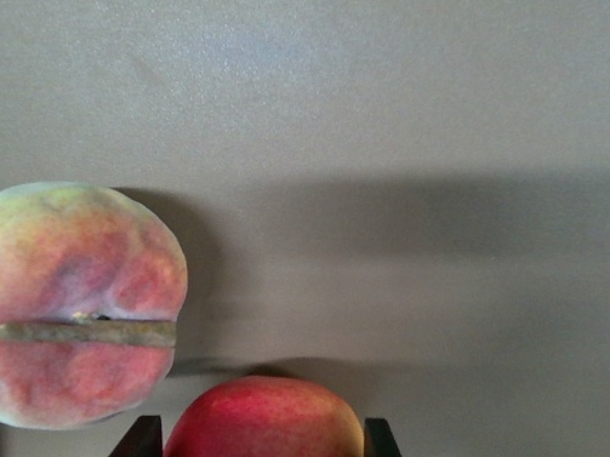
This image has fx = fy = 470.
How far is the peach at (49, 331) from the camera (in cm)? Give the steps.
True size ≈ 7.2 cm
Edge pixels: (31, 428), (77, 183)
Apparent size = sqrt((77 - 31)^2 + (428 - 183)^2) = 249 px
Distance = focal length * true size / apparent size = 470 * 7.2 / 249 = 13.6 cm
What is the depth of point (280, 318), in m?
0.191
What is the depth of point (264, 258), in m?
0.185
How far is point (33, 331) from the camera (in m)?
0.122
